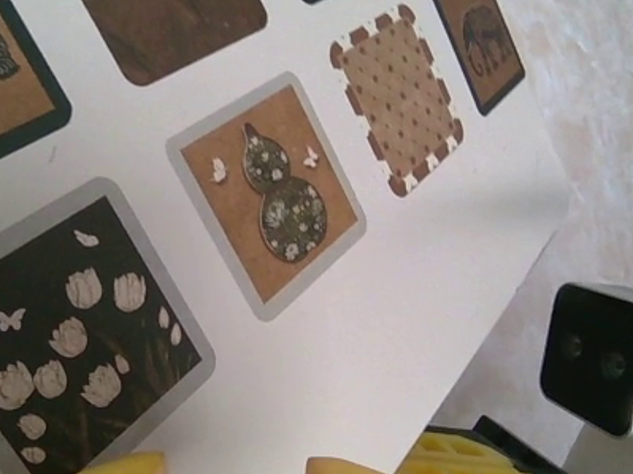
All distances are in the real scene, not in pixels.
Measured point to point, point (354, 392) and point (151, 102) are 70 millimetres apart.
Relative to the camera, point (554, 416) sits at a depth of 371 millimetres.
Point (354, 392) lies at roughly 130 millimetres from the camera.
